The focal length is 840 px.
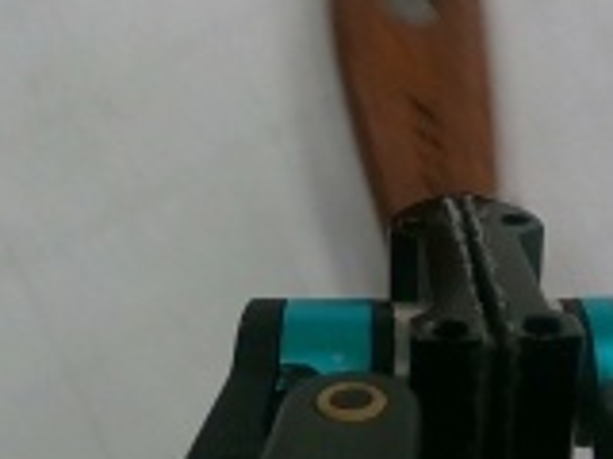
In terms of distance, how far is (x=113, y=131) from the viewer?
0.14 m

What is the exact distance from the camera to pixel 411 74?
0.394ft

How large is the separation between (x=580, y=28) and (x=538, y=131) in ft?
0.06

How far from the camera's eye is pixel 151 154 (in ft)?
0.45

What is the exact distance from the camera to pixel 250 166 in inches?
5.36

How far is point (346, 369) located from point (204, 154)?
7.4 cm

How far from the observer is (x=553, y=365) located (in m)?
0.07

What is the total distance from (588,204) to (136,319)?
0.245 ft

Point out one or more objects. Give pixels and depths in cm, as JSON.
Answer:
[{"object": "spoon", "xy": [423, 89], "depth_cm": 12.0}]

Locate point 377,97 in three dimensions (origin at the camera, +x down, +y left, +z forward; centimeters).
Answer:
(-1.9, -1.0, 12.1)

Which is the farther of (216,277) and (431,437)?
(216,277)

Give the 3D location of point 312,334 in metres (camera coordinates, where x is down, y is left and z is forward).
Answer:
(0.009, -0.001, 0.071)

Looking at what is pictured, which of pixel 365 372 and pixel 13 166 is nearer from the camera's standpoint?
pixel 365 372

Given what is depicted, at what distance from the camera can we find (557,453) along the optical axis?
0.07m

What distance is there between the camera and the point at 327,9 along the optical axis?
0.14m

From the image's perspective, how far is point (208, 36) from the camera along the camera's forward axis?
13.8cm

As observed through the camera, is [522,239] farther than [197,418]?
No
